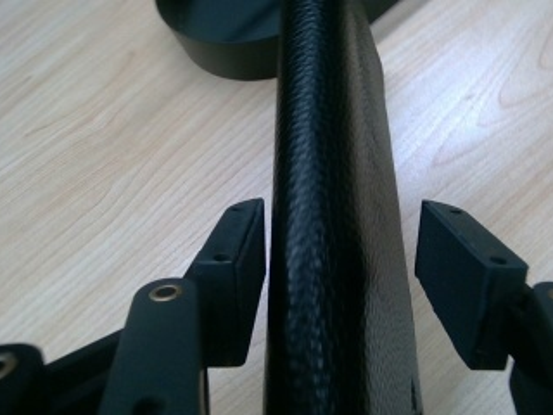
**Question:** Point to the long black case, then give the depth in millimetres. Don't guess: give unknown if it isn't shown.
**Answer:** (x=332, y=215), 82 mm

